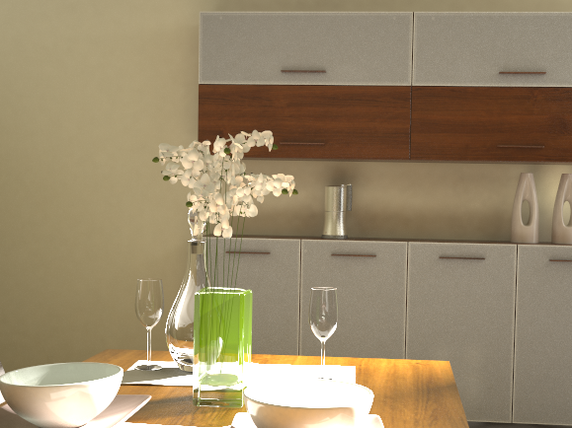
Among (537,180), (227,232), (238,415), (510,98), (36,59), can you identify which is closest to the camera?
(238,415)

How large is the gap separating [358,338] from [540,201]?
131 cm

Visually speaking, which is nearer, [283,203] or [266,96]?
[266,96]

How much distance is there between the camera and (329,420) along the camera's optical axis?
1449mm

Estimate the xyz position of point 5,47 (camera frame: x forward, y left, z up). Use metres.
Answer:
(5.32, 1.67, 0.99)

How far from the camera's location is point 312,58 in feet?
15.6

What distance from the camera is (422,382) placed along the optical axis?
2.18m

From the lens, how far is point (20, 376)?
5.77ft

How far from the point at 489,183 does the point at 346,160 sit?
84 cm

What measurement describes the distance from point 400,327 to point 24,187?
240 cm

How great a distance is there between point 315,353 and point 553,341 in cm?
128

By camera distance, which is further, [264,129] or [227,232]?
[264,129]

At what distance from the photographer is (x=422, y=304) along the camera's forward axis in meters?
4.69

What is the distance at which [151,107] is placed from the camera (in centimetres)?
521

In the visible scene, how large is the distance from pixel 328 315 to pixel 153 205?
3.24 m

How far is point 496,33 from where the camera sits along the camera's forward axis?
4613 mm

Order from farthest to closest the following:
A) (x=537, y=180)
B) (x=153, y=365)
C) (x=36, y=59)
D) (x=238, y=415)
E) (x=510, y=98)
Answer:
(x=36, y=59)
(x=537, y=180)
(x=510, y=98)
(x=153, y=365)
(x=238, y=415)

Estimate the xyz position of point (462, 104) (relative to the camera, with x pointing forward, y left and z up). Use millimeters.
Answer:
(4643, -941, 585)

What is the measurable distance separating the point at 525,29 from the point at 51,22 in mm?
2731

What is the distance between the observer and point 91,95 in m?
5.26

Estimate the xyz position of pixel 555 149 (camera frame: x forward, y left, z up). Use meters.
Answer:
(4.58, -1.42, 0.34)

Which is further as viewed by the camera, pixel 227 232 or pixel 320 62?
pixel 320 62

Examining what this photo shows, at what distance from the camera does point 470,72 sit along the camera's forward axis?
4.63 meters
